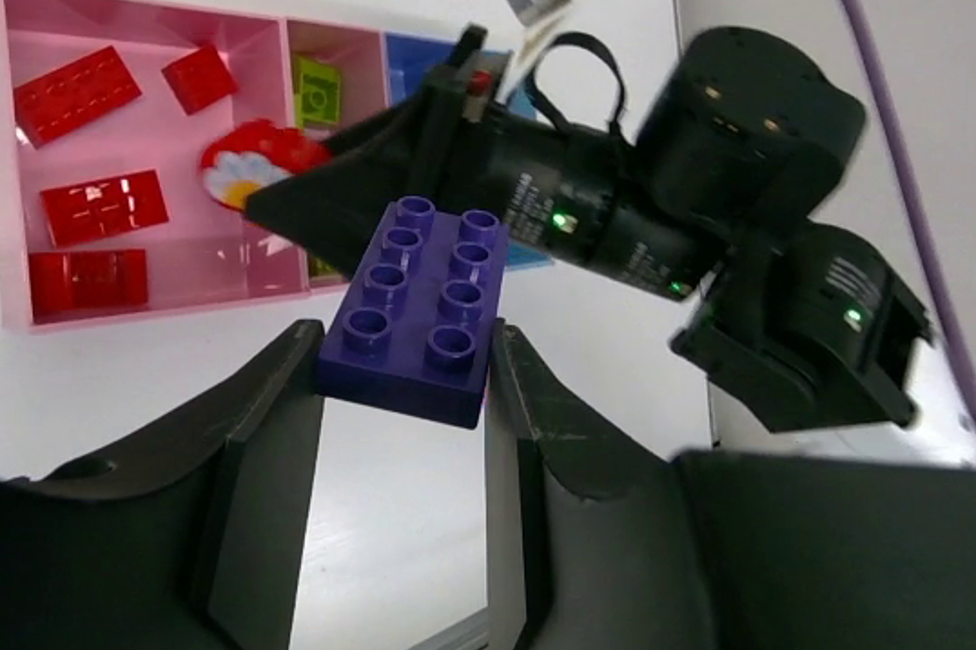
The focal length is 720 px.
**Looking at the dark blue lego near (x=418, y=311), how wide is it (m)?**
0.031 m

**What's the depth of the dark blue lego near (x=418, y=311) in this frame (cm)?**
14.6 cm

